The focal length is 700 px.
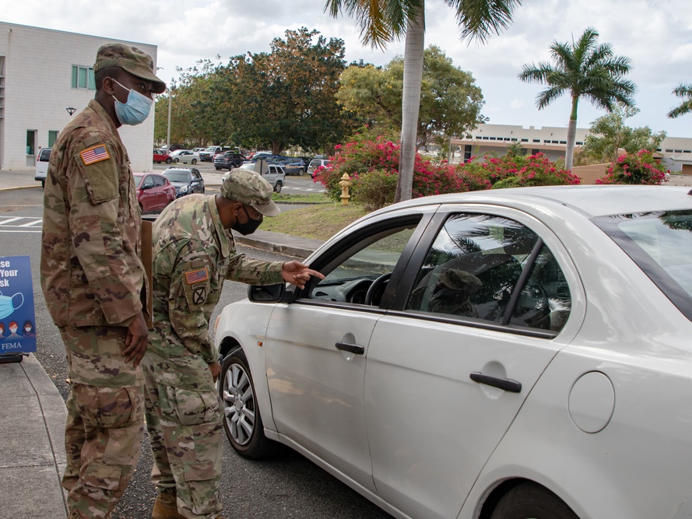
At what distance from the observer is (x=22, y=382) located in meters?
5.30

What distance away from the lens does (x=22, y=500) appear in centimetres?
353

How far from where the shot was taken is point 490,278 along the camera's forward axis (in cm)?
284

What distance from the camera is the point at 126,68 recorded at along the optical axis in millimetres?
2800

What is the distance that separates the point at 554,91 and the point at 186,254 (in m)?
43.9

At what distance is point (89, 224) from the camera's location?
2.58 meters

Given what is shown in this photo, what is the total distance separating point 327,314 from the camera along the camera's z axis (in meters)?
3.46

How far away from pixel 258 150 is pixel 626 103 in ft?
139

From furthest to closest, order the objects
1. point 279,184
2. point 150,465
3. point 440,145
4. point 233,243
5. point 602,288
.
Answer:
point 440,145, point 279,184, point 150,465, point 233,243, point 602,288

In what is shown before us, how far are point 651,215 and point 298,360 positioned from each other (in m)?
1.80

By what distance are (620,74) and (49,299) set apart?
45.0 metres

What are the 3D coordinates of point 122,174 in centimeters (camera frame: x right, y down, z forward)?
(-89, -34, 278)

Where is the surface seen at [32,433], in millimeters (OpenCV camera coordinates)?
(-1967, 1093, 4365)

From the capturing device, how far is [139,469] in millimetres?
4125

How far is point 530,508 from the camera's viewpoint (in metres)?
2.29

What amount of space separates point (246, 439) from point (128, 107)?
2.20 metres

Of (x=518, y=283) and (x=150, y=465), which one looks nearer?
(x=518, y=283)

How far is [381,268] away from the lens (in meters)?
4.03

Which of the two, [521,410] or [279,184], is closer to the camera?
[521,410]

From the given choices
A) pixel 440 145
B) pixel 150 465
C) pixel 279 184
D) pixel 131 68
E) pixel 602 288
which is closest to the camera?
pixel 602 288

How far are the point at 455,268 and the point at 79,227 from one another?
152 centimetres

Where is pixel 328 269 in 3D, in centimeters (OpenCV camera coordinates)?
(-9, 6, 383)

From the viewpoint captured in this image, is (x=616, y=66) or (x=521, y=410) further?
(x=616, y=66)
